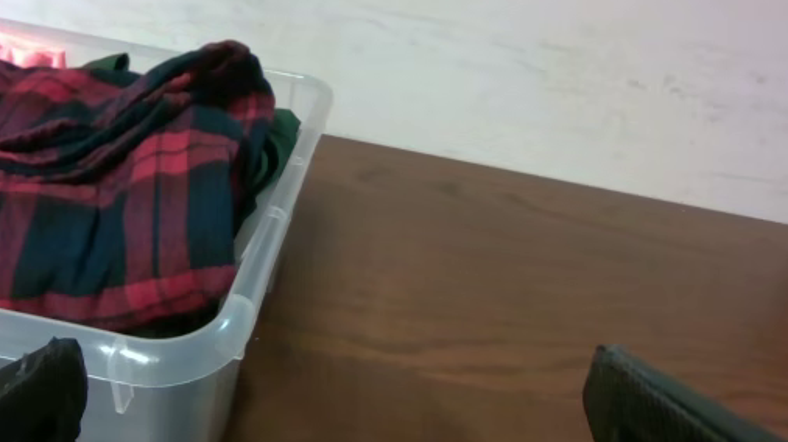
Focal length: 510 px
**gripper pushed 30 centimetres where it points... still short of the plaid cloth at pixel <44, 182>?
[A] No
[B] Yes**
[A]

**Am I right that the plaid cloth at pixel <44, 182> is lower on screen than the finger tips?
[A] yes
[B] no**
[B]

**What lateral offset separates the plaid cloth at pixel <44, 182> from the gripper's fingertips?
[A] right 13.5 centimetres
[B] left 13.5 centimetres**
[B]

